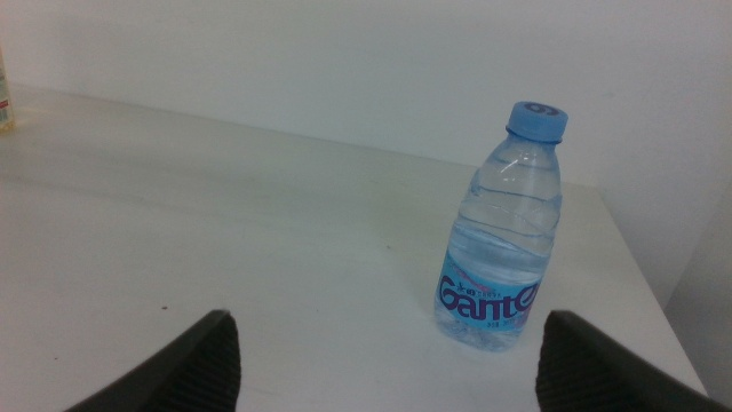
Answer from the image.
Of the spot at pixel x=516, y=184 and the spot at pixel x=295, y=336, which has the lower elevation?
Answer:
the spot at pixel x=295, y=336
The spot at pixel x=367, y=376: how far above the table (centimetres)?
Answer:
0.0 centimeters
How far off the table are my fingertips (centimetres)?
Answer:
16.4 centimeters
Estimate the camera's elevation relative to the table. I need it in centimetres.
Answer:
24.7 centimeters
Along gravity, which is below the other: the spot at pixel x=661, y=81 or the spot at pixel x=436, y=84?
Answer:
the spot at pixel x=436, y=84
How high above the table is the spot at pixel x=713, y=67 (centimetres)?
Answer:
16.3 centimeters
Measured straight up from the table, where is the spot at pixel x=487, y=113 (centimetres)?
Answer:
6.8 centimeters
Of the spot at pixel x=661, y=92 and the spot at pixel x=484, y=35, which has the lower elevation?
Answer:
the spot at pixel x=661, y=92
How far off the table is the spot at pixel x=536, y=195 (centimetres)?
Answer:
12.0 centimeters
